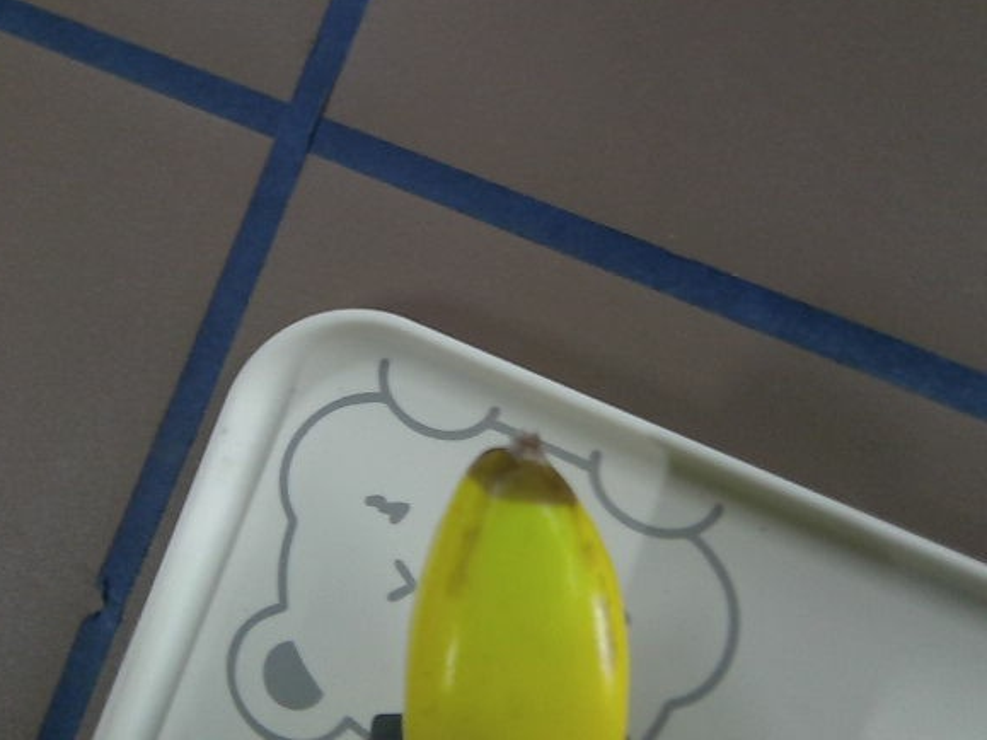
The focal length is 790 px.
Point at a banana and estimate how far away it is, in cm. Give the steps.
Location: (519, 630)
Edge pixels: (420, 588), (617, 588)
Size in pixels = 617 - 420 = 197 px
Actual size ≈ 3.2 cm
Depth = focal length × actual size / size in pixels = 790 × 3.2 / 197 = 12.8 cm
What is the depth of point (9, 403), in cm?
21.5
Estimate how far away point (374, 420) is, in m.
0.20
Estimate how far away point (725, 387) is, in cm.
18.2
